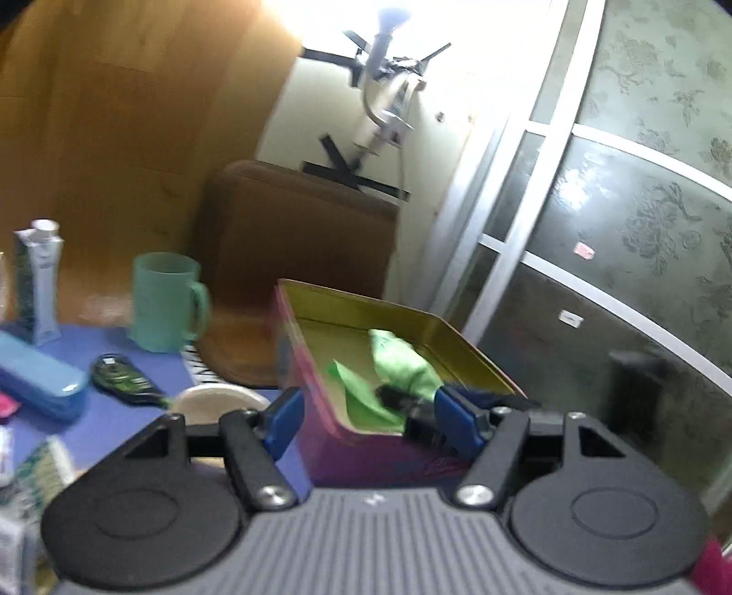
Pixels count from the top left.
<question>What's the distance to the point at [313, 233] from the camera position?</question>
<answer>483 millimeters or so.</answer>
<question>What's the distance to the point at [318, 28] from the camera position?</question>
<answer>339 millimeters or so.</answer>
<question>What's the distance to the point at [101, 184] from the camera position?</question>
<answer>283 millimeters or so.</answer>
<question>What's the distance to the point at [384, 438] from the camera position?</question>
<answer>238 millimeters or so.</answer>
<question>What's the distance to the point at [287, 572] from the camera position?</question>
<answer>38 millimeters or so.</answer>
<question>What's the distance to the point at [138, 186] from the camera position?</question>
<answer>318 millimeters or so.</answer>
